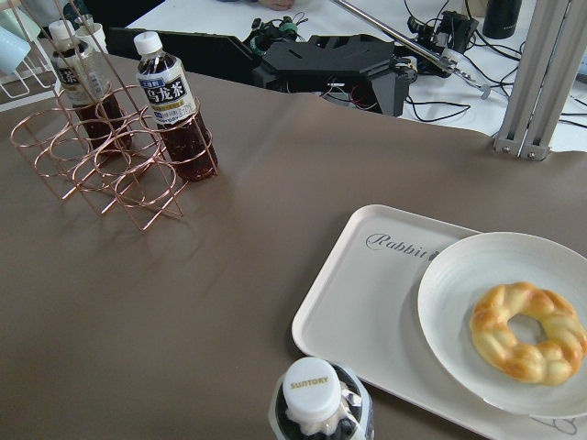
How far does the camera sit from pixel (430, 245)? Tell me briefly. -> 51.7 centimeters from the camera.
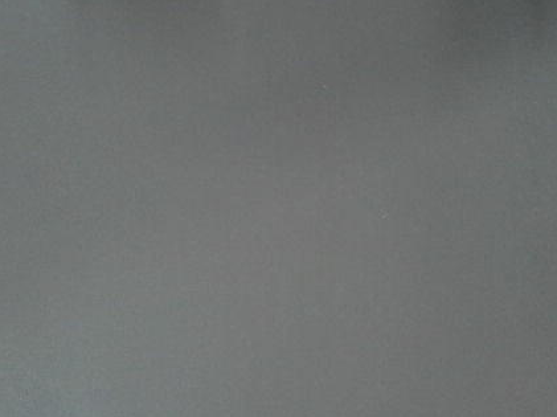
How far does the camera sit from pixel (265, 129)? Tell me briefly. -> 35.4 centimeters from the camera.
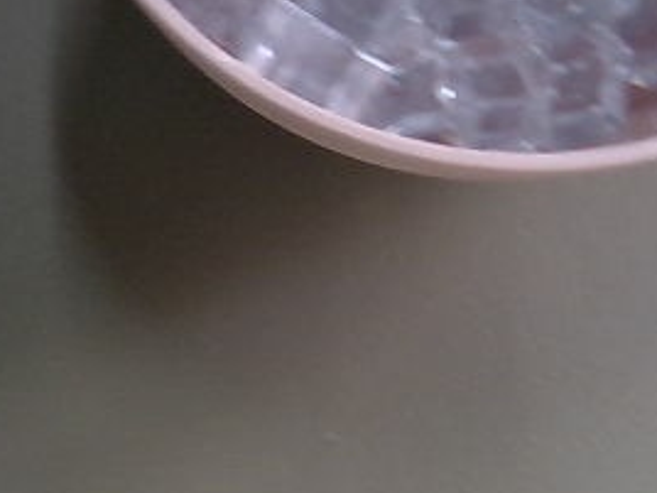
How far does the camera sit from pixel (89, 101)? Tell me briefly. -> 31.9 centimeters from the camera.
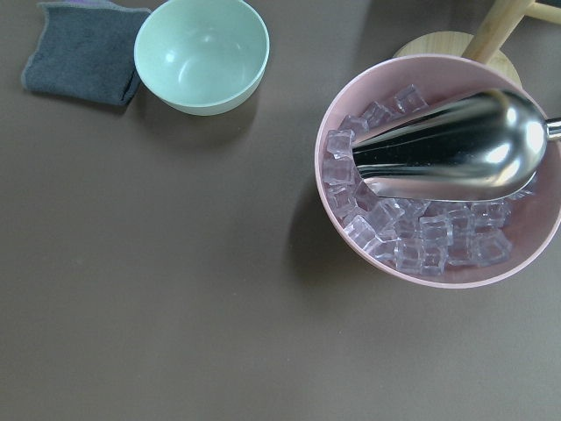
How far does the camera sit from pixel (381, 89)? Tell me briefly. -> 37.2 centimeters from the camera.
